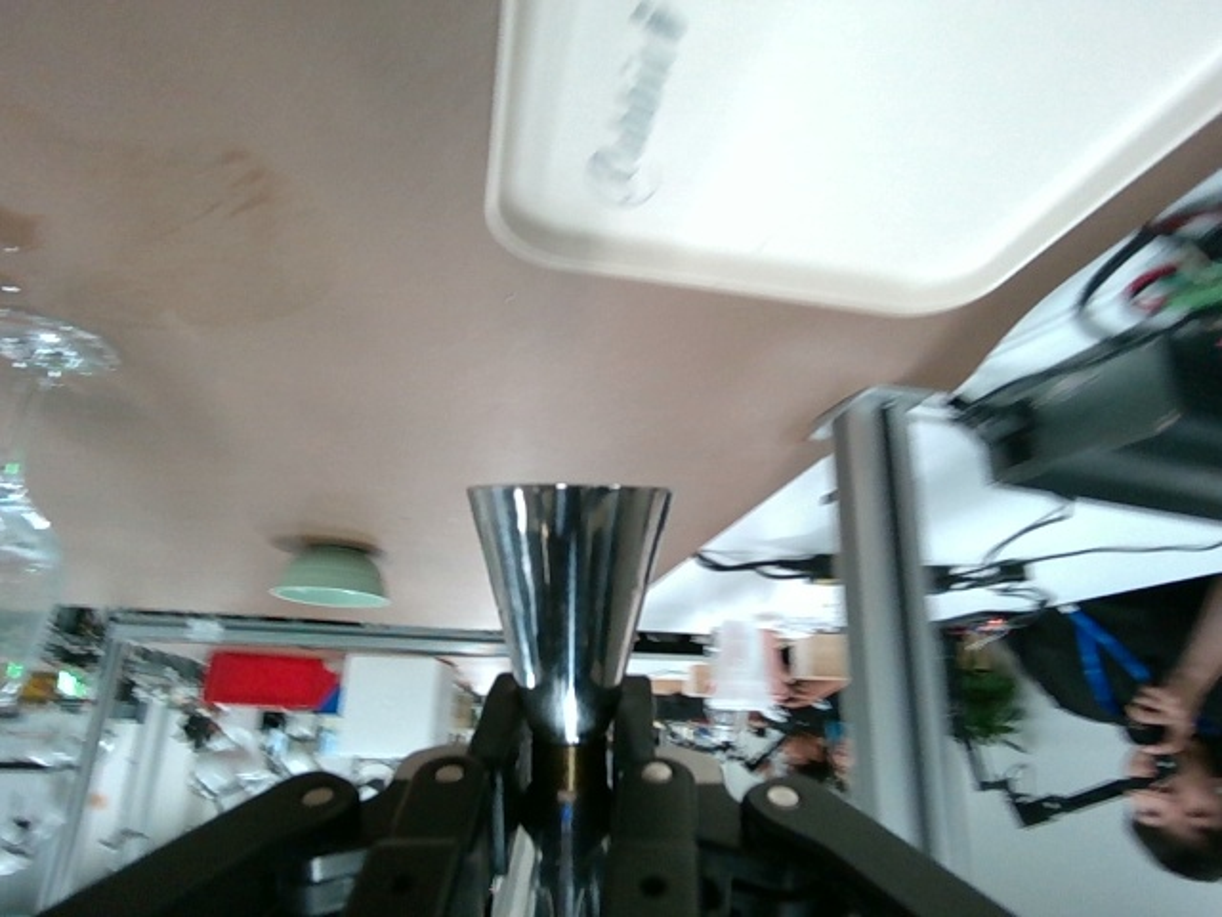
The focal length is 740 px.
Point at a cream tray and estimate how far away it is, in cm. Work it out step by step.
Pixel: (860, 134)
Endpoints: (489, 158), (1163, 158)
Apparent size = 1163 − 489 = 674 px
Actual size ≈ 23.1 cm
Distance from the camera = focal length × actual size ÷ apparent size = 740 × 23.1 ÷ 674 = 25.4 cm
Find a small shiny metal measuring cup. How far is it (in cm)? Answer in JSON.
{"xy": [571, 595], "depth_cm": 13.3}
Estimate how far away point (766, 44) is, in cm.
22.3
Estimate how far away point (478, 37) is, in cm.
22.6
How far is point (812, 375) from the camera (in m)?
0.430
